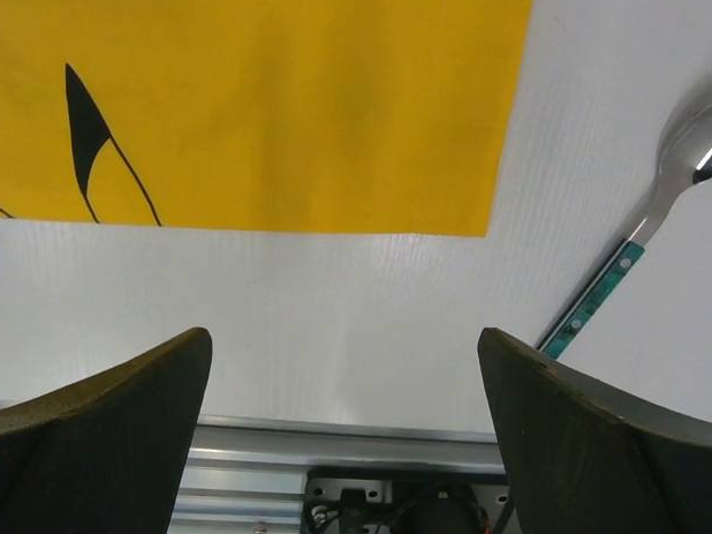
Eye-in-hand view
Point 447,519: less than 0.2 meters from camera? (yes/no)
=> no
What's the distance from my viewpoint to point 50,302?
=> 0.260 meters
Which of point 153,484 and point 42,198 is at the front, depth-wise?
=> point 153,484
